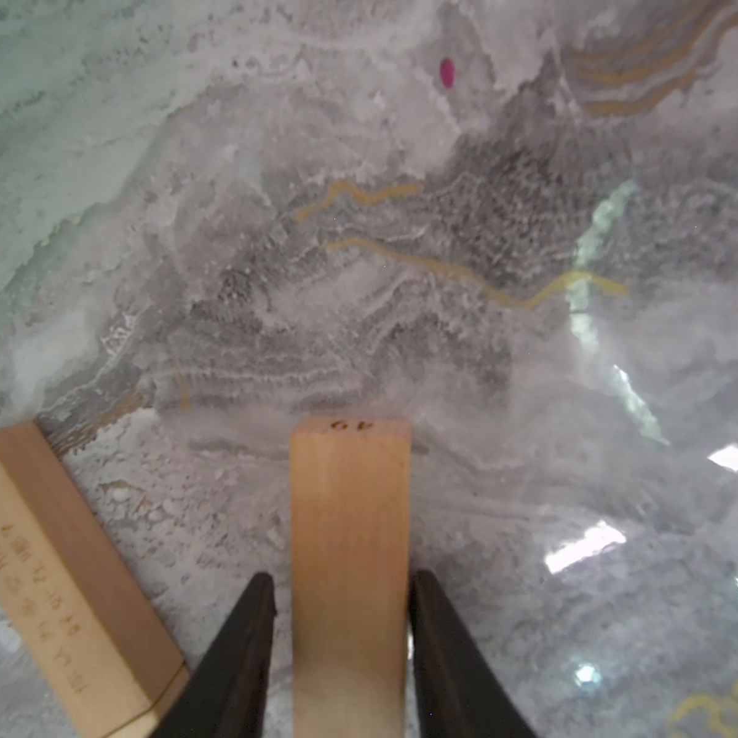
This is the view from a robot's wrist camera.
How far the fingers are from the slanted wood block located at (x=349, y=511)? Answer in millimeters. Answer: Straight-line range from the fingertips to the slanted wood block located at (x=349, y=511): 25mm.
